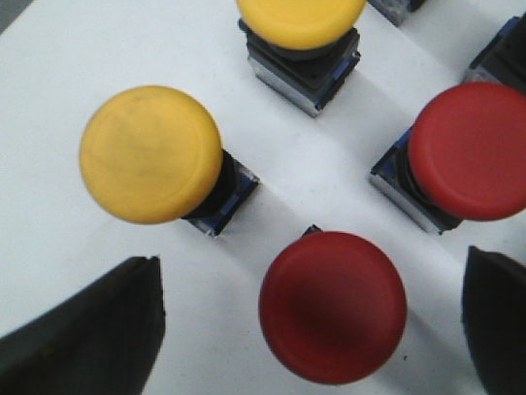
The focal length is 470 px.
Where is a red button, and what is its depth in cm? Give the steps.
Pixel: (333, 307)
Opposite edges: (332, 232), (332, 383)
Apparent span = 383 - 232 = 151 px
Actual span ≈ 3.8 cm
Depth = focal length × actual span / apparent span = 470 × 3.8 / 151 = 11.8 cm
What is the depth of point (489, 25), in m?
0.21
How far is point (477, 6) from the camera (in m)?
0.21
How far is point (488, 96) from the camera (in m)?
0.13
